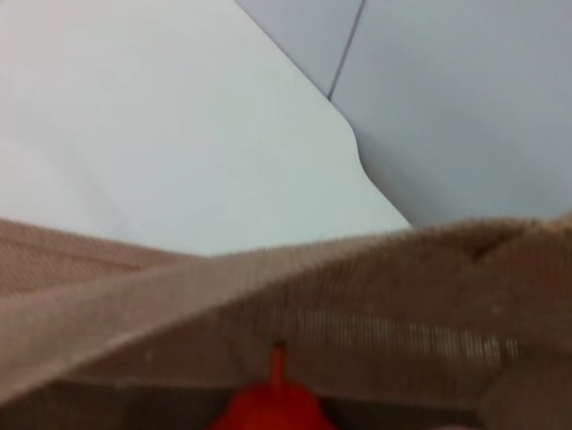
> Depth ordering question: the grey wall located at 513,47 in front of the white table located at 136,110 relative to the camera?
Yes
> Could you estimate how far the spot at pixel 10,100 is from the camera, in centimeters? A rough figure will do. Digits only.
47
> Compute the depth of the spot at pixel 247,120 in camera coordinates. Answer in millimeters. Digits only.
515
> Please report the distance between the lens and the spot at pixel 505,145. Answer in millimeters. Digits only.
447
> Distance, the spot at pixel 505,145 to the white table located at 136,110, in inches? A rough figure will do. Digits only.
9
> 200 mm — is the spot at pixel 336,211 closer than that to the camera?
No
